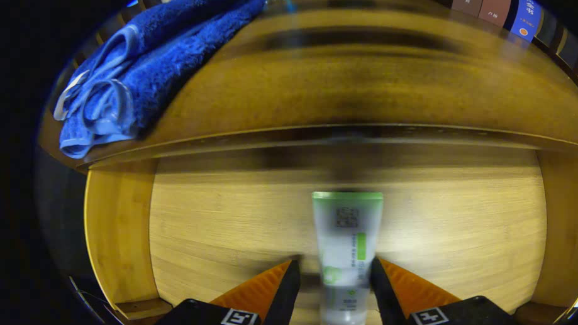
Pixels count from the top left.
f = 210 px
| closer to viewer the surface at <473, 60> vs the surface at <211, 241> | The surface at <473, 60> |
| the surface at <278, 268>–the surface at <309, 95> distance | 13 cm |
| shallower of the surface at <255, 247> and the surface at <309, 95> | The surface at <309, 95> |
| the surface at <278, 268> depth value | 13 cm |
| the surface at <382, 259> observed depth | 12 cm |
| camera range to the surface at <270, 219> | 17 cm |
